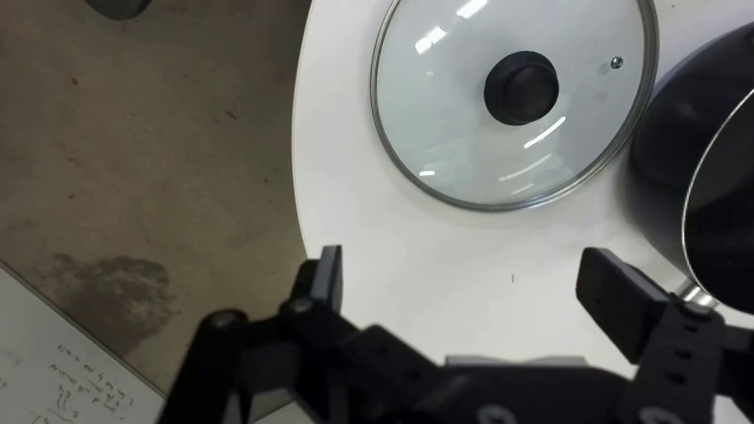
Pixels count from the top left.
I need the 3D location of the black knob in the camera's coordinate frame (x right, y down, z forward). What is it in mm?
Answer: [109, -96, 328]
